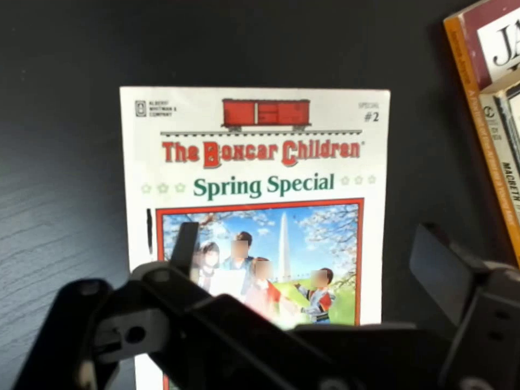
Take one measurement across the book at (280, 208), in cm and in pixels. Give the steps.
Actual span ~ 14.1 cm
Edges: (126, 206), (384, 210)
Span in the image = sqrt((384 - 126)**2 + (210 - 206)**2) = 258 px
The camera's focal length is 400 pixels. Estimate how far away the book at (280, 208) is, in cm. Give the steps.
Depth = focal length * actual span / span in the image = 400 * 14.1 / 258 = 21.9 cm
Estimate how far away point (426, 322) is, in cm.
24.8
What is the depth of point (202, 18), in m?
0.189
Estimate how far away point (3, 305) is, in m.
0.187
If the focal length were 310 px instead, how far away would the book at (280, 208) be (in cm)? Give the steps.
Depth = focal length * actual span / span in the image = 310 * 14.1 / 258 = 16.9 cm
